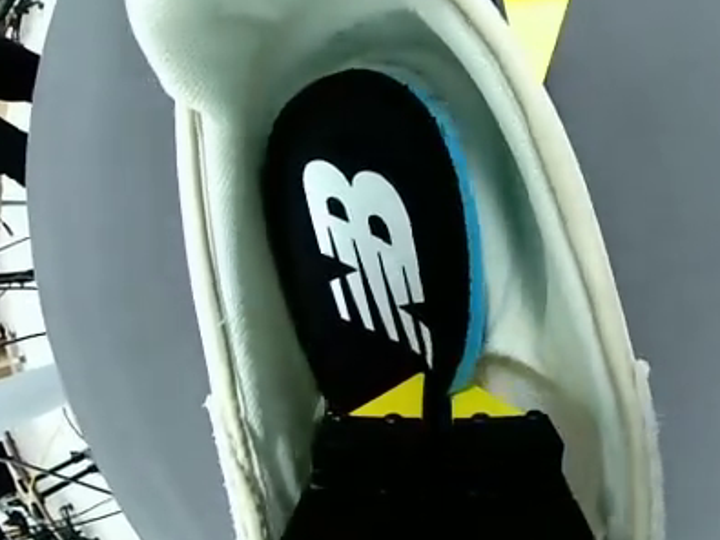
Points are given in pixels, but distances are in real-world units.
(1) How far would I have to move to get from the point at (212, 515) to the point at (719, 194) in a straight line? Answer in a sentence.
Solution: The real-world distance between the point at (212, 515) and the point at (719, 194) is approximately 0.341 meters.
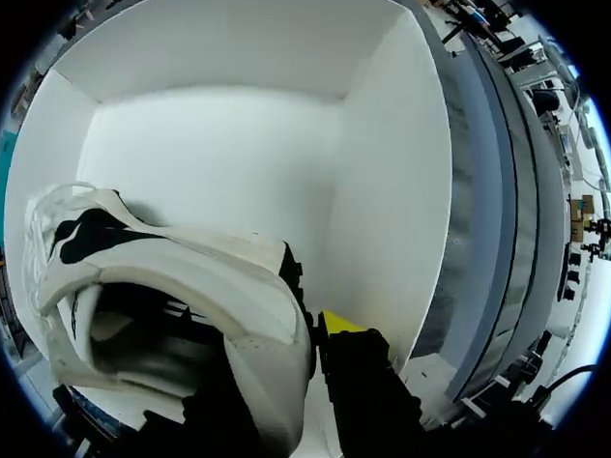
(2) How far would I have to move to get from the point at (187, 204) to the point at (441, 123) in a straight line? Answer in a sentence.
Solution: The real-world distance between the point at (187, 204) and the point at (441, 123) is approximately 0.209 meters.
